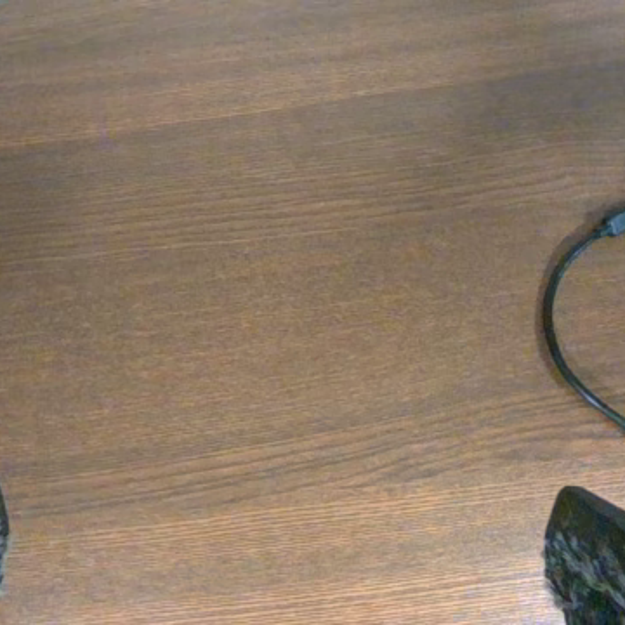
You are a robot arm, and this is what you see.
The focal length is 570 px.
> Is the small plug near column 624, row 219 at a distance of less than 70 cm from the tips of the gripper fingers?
Yes
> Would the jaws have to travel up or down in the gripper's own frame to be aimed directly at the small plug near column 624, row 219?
Down
